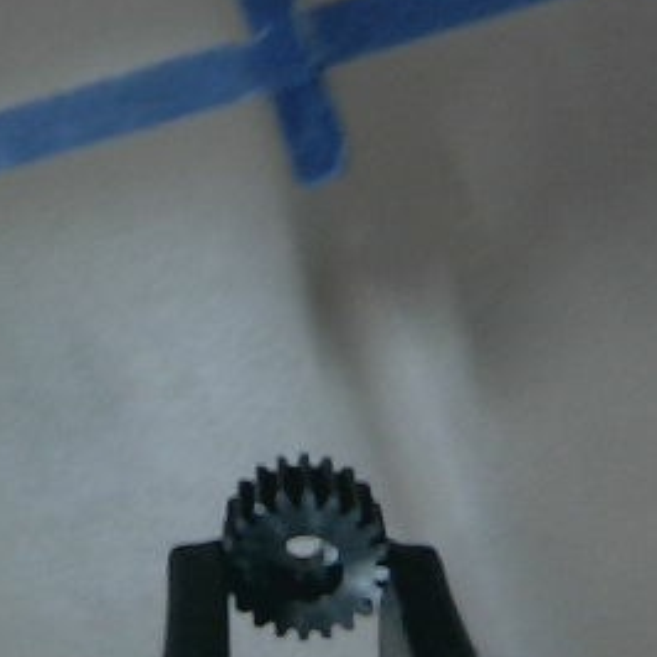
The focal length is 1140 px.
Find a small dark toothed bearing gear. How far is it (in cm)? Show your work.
Pixel: (302, 527)
Edges: (291, 465), (320, 630)
Size in pixels = √((320 - 291)² + (630 - 465)²) = 168 px
Physical size ≈ 2.2 cm
Depth = focal length × physical size / size in pixels = 1140 × 2.2 / 168 = 14.9 cm
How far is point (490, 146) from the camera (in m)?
0.183
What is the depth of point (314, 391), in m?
0.198
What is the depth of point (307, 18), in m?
0.182
